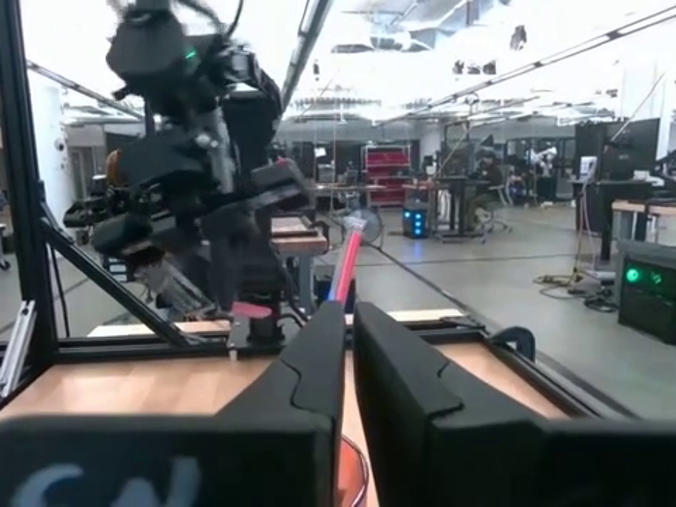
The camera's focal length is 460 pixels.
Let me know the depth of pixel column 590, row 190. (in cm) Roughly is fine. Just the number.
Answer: 368
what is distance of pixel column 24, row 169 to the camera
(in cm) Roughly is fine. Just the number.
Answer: 67
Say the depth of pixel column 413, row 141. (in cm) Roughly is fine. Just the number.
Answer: 539
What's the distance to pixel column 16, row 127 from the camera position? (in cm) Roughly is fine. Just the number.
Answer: 65
